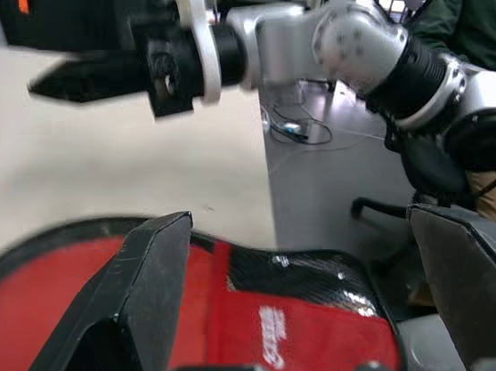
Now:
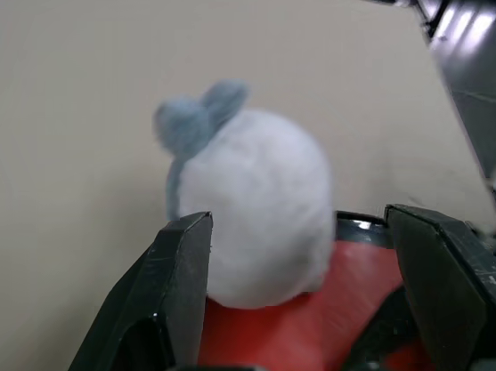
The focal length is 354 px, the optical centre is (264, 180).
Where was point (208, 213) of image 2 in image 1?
on the gripper
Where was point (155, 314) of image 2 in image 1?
on the gripper
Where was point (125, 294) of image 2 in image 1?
on the gripper
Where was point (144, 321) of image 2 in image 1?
on the gripper
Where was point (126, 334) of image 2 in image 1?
on the gripper
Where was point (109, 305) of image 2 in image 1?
on the gripper
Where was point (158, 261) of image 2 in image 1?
on the gripper
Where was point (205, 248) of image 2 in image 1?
on the gripper
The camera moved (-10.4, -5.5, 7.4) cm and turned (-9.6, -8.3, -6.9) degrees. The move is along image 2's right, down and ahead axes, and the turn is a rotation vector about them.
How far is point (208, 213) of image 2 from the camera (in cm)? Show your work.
In image 1: it moves with the camera, so can't triangulate
Depth ≈ 10.7 cm
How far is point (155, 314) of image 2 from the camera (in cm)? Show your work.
In image 1: it moves with the camera, so can't triangulate
Depth ≈ 6.1 cm
